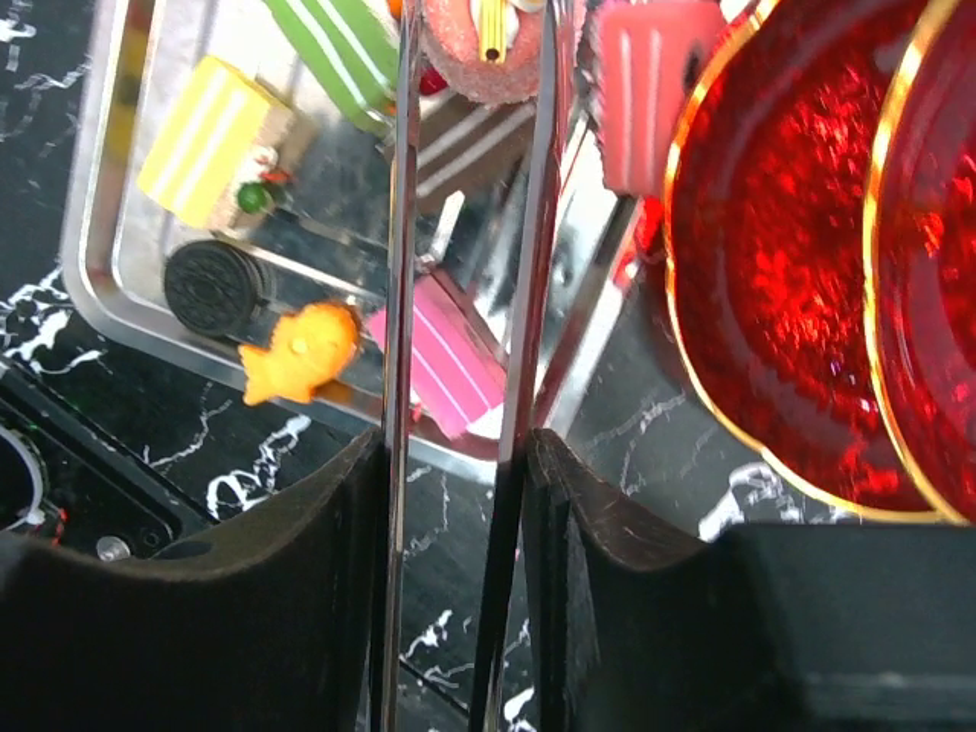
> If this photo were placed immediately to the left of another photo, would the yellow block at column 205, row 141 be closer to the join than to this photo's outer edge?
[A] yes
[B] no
B
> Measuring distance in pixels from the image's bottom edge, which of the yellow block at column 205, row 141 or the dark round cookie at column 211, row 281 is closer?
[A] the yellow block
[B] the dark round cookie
B
